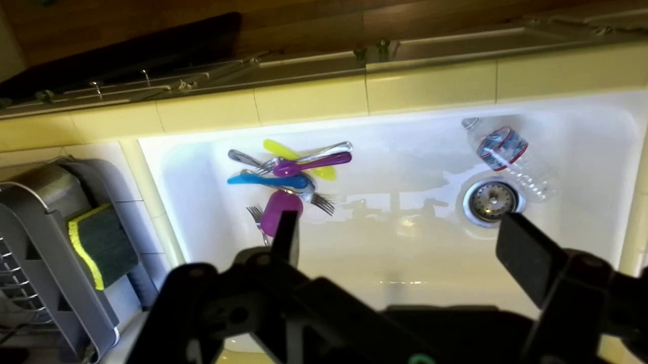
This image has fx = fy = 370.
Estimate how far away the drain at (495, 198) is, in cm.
65.9
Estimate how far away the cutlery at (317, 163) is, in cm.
73.5
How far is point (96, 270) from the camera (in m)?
0.554
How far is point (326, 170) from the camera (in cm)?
73.1
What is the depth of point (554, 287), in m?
0.095
